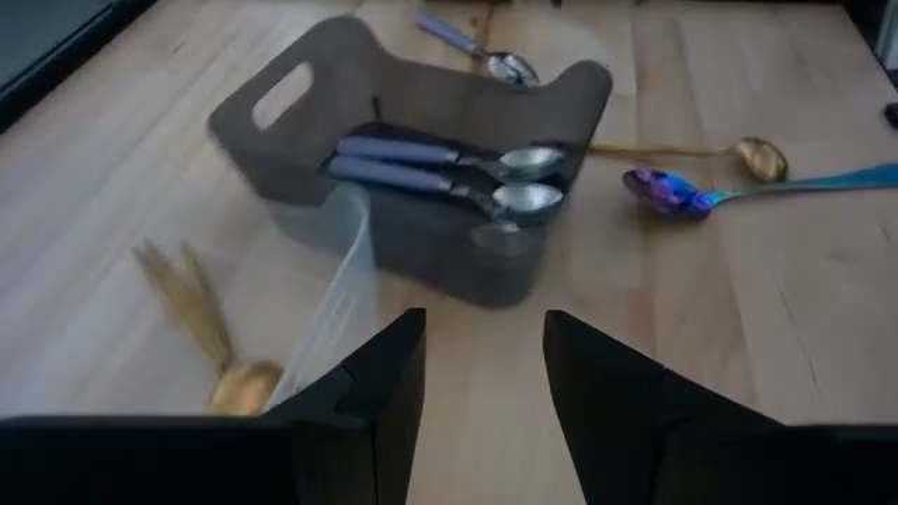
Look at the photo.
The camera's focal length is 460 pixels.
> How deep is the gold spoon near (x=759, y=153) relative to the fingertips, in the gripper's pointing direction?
214 millimeters
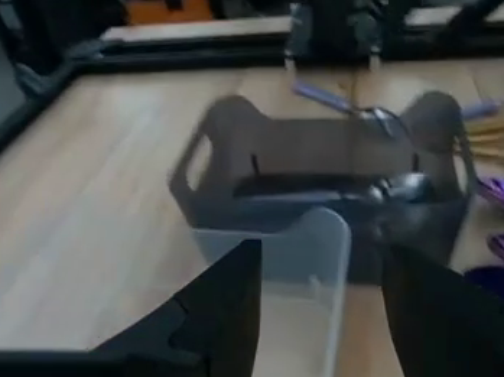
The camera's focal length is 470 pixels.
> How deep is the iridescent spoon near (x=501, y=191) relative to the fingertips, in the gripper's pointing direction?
234 millimeters
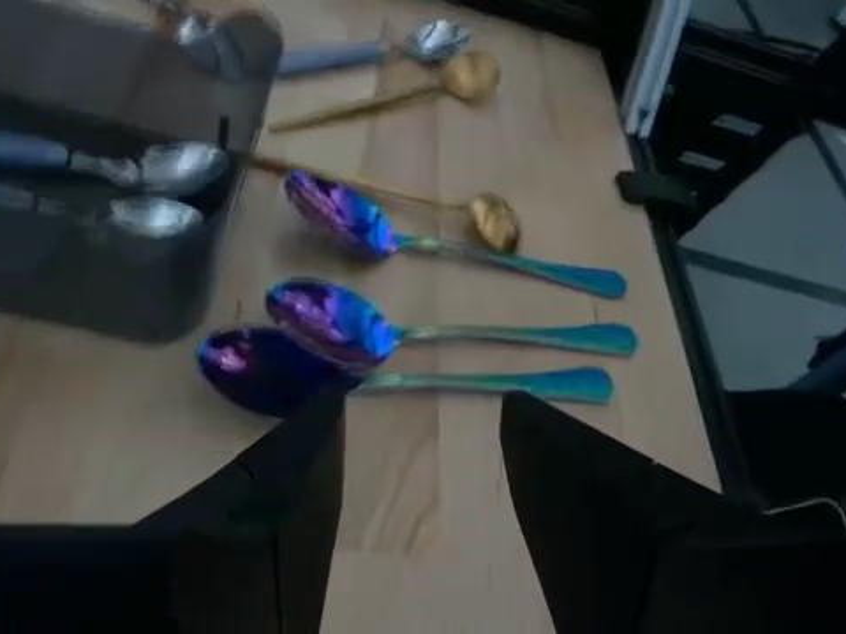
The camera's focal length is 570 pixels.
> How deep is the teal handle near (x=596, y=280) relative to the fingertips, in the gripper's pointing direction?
223 millimeters
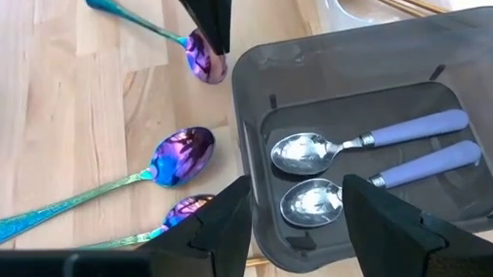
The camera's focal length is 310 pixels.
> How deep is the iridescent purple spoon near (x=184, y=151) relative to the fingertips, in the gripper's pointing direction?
122 millimeters
